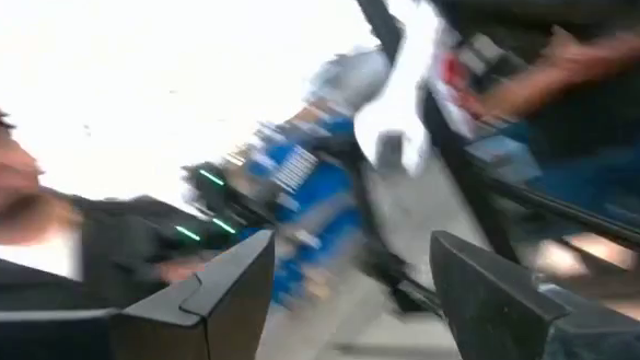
In camera coordinates, point (279, 70) has a depth of 275 centimeters.
The camera is separated from point (522, 185) by 50 centimeters.
The depth of point (129, 50) is 249 centimeters.
The range from the camera to point (237, 312) is 7 centimeters.
Looking through the camera, point (202, 88) is about 266 centimeters away.
Depth-wise, point (134, 76) exceeds point (267, 271) by 242 centimeters.
The actual distance between point (129, 50) and point (522, 185) is close to 274 centimeters.
